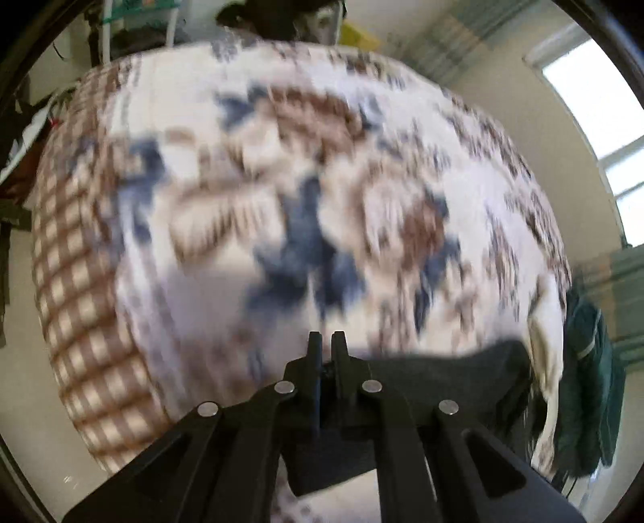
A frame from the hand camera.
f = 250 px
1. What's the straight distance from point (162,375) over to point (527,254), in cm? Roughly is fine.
approx. 77 centimeters
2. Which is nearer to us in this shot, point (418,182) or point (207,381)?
point (207,381)
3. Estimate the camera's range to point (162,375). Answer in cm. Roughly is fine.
approx. 13 centimeters
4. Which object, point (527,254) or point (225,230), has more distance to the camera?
point (527,254)
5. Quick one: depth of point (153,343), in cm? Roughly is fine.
approx. 13 centimeters
